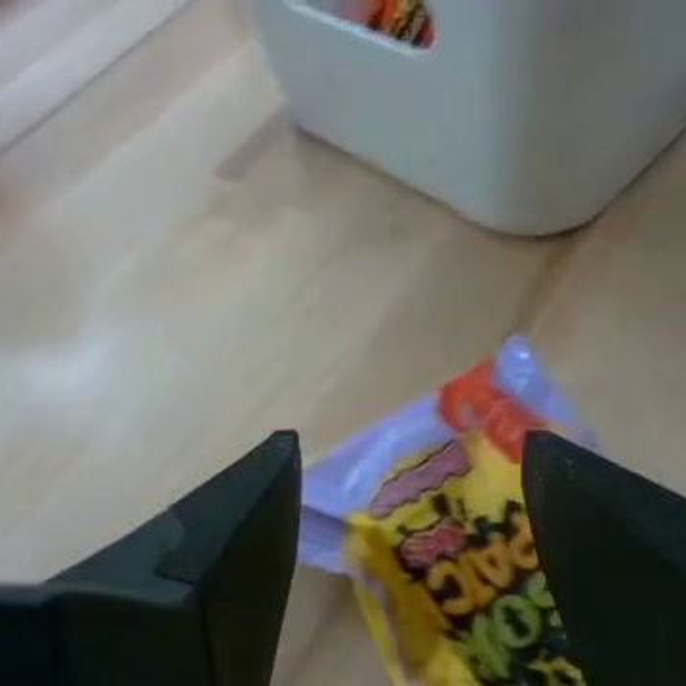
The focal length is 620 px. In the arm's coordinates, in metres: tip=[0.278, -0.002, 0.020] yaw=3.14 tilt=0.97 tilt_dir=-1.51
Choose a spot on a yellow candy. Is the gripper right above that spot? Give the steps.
Yellow candy: pixel (458, 544)
Going straight down, the gripper lands at: (416, 489)
Error right in the picture ≈ 0.007 m
Error up in the picture ≈ -0.011 m
Picture right, in the arm's axes = (cos(yaw), sin(yaw)) = (cos(3.14), sin(3.14)) = (-1.000, 0.002)
Picture up, in the arm's axes = (-sin(yaw), cos(yaw)) = (-0.002, -1.000)
Move = error right × picture right + error up × picture up = 0.007 × (-1.000, 0.002) + (-0.011) × (-0.002, -1.000) = (-0.007, 0.011) m
Target = tip + move = (0.278, -0.002) + (-0.007, 0.011) = (0.271, 0.009) m
Distance to move = √((-0.007)² + 0.011²) = 0.013 m
Lined up (within 0.02 m)? 0.013 < 0.02, so yes
